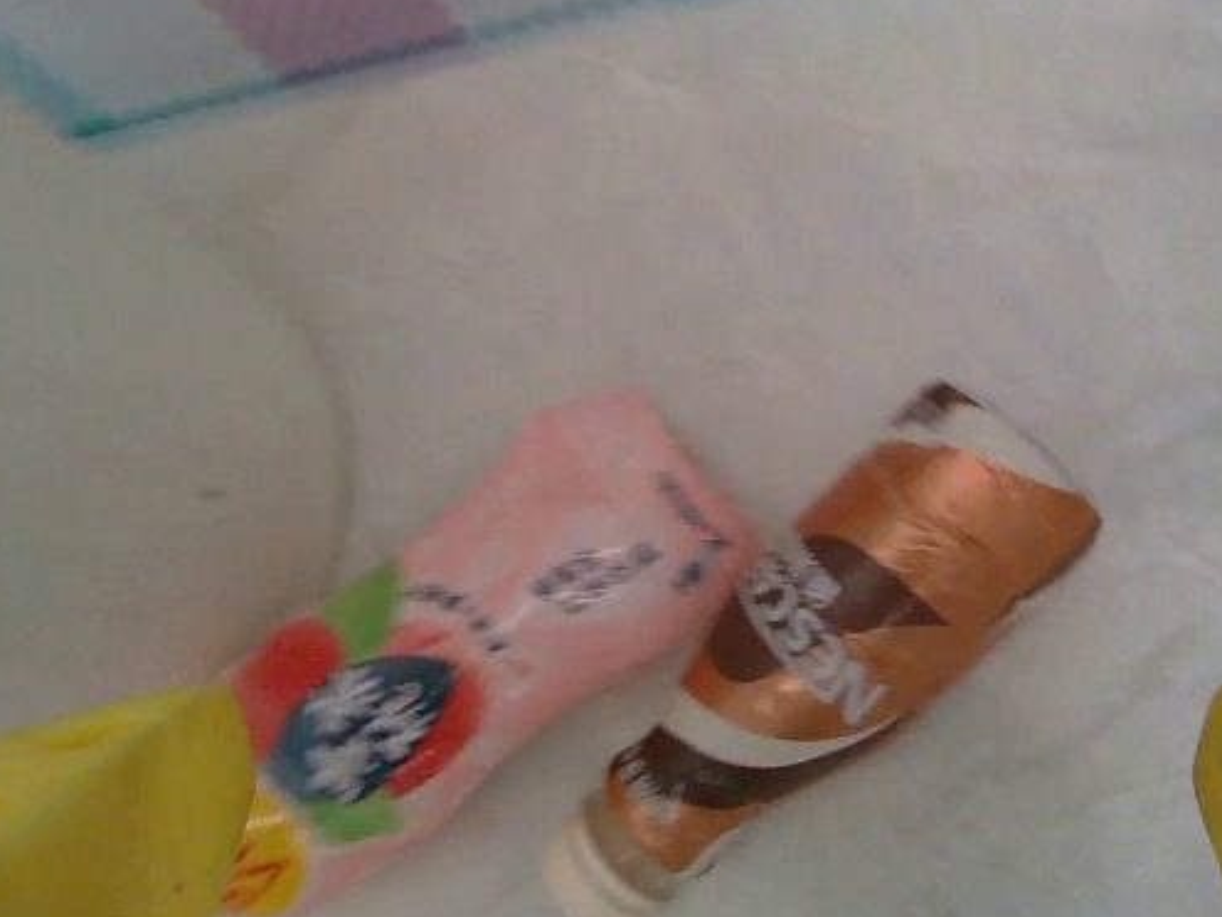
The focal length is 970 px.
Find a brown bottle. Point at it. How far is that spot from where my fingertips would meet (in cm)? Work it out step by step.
Where the fingertips would meet: pixel (723, 738), depth ≈ 9.3 cm
Brown bottle: pixel (905, 578), depth ≈ 21.7 cm
Ahead = object depth − fingertip depth = 21.7 − 9.3 = 12.4 cm
Right of the fingertips ≈ 4.3 cm
Down from the fingertips ≈ 1.1 cm
Distance = √(ahead² + right² + down²) = √(12.4² + 4.3² + 1.1²) = 13.2 cm
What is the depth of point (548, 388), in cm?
32.5
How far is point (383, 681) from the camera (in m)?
0.239
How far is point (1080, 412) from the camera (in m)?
0.281
